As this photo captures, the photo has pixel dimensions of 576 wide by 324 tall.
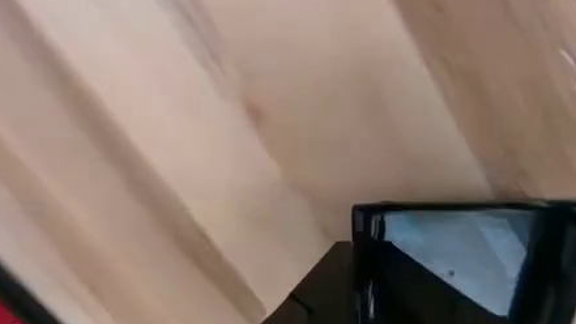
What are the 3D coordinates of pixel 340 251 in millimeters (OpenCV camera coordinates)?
(12, 21, 96)

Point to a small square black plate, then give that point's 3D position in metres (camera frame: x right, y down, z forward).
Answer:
(489,263), at (0.057, 0.028, 0.113)

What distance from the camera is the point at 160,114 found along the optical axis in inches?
5.05

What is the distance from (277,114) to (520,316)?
92 millimetres

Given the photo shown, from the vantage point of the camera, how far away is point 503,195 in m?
0.105

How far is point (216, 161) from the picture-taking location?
0.129m

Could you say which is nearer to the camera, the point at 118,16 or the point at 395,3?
the point at 395,3

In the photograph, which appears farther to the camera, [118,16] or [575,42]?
[118,16]

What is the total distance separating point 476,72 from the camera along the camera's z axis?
0.096 m

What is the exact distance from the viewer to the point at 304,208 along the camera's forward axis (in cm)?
12.6

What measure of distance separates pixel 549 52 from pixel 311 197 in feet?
0.231

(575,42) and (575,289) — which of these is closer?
(575,42)

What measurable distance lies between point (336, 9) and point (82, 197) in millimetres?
109

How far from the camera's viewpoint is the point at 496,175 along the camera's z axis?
10.4 centimetres

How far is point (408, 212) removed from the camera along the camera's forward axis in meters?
0.114

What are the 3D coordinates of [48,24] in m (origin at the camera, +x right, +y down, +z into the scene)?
(-0.067, -0.039, 0.127)

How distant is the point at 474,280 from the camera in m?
0.116
